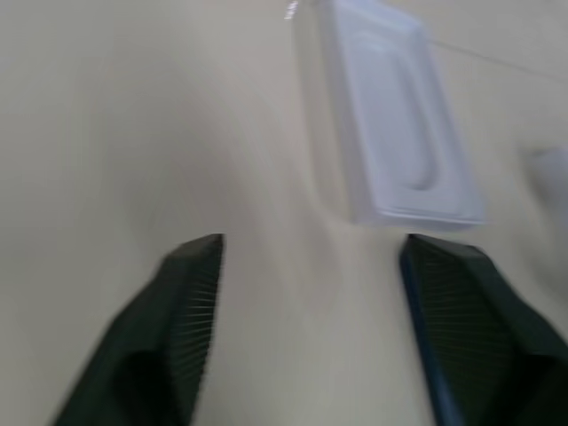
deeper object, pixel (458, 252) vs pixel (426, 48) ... Pixel (426, 48).
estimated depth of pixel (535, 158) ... 30.9cm.
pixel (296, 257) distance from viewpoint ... 17.5cm.
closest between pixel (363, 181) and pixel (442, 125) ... Pixel (363, 181).
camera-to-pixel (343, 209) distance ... 19.9cm.
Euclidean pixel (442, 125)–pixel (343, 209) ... 12.8cm.
